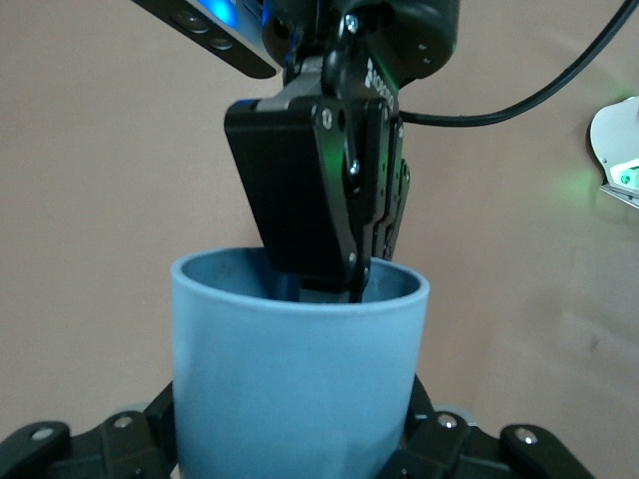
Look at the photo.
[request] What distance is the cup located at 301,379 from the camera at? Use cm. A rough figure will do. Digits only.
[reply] 9
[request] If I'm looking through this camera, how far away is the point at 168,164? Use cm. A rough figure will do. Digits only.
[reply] 53
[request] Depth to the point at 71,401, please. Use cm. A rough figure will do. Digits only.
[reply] 46
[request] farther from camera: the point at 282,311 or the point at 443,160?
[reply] point at 443,160
